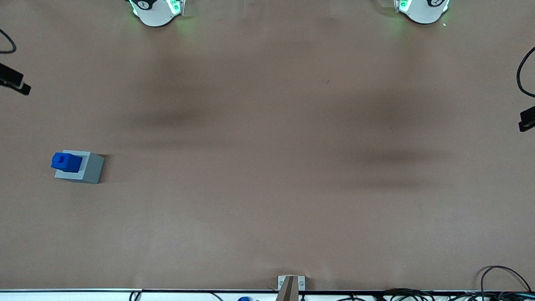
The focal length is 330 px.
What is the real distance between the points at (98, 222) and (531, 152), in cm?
141.9
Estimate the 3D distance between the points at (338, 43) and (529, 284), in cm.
97.0
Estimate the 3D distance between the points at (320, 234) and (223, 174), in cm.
36.6
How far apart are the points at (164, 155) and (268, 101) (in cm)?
40.0
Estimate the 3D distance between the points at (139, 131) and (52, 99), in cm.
35.7
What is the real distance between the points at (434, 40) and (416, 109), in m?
0.303
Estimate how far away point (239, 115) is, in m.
1.158
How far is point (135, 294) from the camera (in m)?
0.971
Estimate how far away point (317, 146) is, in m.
1.109
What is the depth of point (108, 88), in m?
1.202
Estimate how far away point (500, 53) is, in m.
1.222
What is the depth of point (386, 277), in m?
0.963
